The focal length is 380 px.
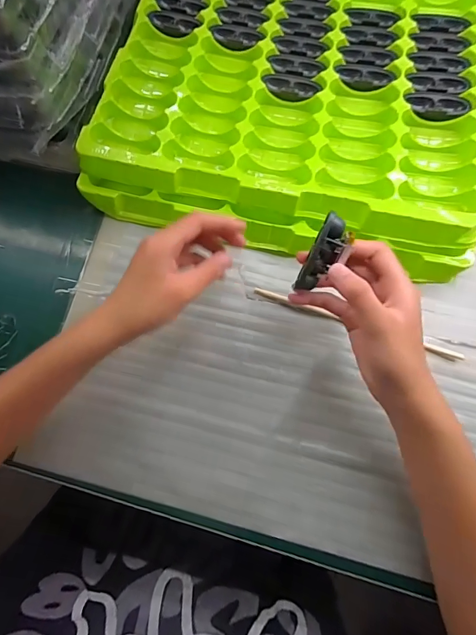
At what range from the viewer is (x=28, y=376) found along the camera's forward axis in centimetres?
26.5

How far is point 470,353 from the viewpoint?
1.227ft

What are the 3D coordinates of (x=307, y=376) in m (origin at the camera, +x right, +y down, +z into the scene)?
(0.060, 0.050, 0.357)

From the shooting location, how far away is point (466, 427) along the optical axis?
36.4 cm

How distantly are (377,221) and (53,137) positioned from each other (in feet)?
1.060

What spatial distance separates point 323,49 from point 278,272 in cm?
27.4

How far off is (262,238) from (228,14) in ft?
0.939

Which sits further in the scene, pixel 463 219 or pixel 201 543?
pixel 201 543

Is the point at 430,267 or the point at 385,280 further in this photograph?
the point at 430,267

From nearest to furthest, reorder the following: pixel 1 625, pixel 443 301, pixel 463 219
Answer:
pixel 1 625
pixel 463 219
pixel 443 301

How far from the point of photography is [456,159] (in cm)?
38.0

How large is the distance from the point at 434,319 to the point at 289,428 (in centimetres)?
17.3

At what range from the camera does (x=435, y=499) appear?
0.301 m

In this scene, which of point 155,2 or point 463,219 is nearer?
point 463,219

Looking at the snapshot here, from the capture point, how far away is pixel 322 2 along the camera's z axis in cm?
43.0

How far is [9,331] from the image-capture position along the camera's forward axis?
1.156ft

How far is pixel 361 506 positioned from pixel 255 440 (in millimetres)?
93

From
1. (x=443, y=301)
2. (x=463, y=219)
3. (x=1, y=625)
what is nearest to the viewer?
(x=1, y=625)

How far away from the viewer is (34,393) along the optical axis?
0.279m

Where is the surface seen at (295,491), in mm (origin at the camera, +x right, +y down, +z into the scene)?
(44, 140, 337)

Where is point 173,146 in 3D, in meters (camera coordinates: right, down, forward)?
(-0.067, -0.176, 0.361)

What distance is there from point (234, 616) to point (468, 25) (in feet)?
2.138

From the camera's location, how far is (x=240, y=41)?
0.410 m
